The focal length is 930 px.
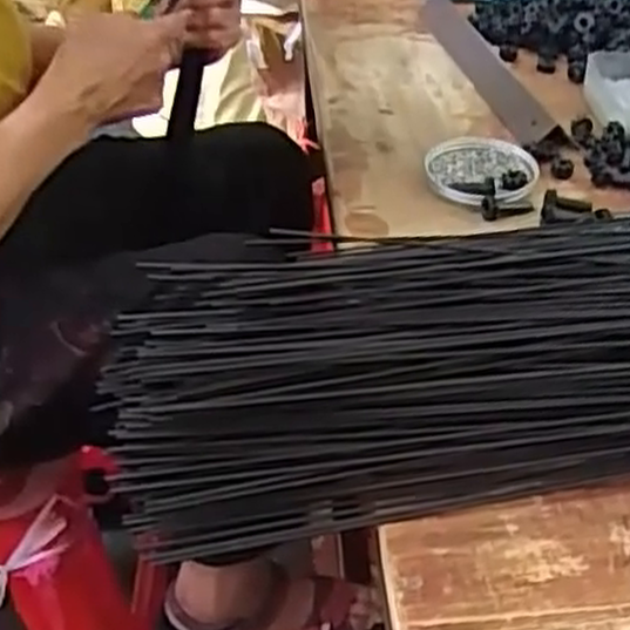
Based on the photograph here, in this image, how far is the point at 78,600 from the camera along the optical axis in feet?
3.39

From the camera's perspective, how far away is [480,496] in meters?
0.49

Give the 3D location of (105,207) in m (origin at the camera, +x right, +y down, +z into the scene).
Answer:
(-0.227, -0.122, 1.103)

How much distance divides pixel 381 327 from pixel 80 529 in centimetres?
56.3

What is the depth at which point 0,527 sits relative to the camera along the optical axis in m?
0.94

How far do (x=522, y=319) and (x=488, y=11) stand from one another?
1.792ft

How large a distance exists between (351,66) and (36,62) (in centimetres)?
27.4

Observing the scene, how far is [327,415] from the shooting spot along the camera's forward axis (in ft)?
1.64

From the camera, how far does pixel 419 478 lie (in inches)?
19.30

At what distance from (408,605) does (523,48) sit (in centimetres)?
64.1

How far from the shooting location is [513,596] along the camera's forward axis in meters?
0.44

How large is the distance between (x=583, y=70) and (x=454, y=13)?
177 millimetres

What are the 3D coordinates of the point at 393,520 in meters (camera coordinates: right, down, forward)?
(0.042, 0.105, 0.481)

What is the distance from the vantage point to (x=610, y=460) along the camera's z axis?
48.5 centimetres

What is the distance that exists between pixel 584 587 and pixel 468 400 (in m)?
0.12

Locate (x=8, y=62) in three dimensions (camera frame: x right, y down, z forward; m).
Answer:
(-0.244, -0.208, 0.817)

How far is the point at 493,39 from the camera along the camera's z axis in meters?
0.93

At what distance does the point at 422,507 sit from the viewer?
48.4cm
